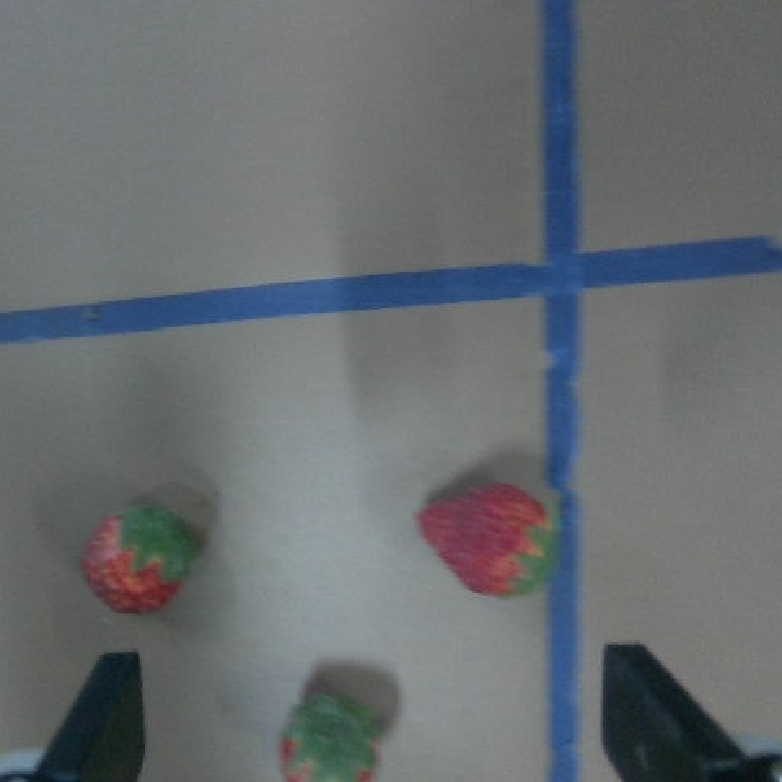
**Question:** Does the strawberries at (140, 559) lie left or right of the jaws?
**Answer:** left

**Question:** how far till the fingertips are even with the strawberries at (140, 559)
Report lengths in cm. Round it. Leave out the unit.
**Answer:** 6

